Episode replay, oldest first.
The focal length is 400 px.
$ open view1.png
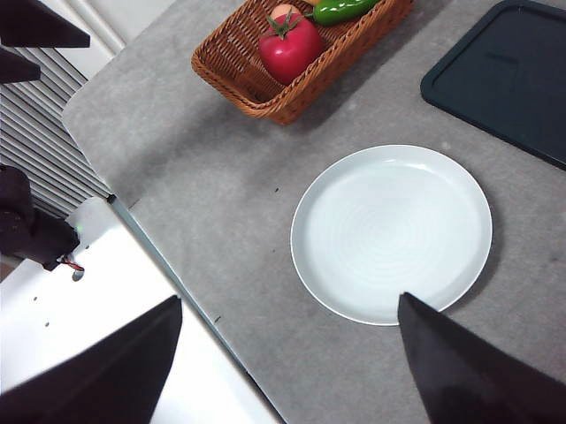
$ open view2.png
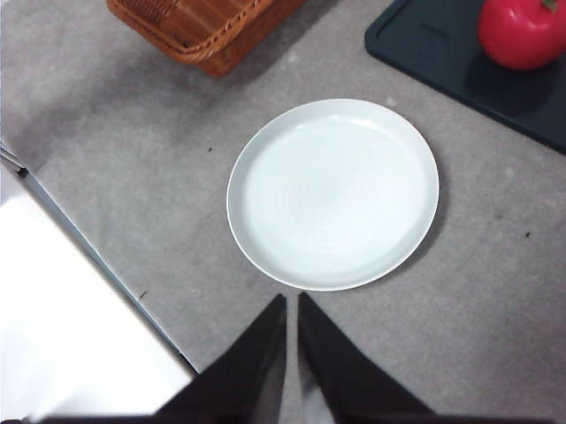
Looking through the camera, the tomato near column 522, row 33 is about 32.0 cm away.
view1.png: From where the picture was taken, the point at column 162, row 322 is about 10.5 cm away.
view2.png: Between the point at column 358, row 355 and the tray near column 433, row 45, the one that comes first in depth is the point at column 358, row 355.
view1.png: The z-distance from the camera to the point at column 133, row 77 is 68.7 cm.
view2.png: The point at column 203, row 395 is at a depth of 7.2 cm.
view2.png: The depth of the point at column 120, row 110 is 47.0 cm.
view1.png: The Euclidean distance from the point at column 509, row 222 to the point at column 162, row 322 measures 33.8 cm.
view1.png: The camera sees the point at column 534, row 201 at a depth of 35.4 cm.
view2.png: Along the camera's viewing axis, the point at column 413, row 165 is 35.1 cm out.
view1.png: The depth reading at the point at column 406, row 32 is 50.1 cm.
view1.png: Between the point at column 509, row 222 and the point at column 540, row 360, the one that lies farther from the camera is the point at column 509, row 222.
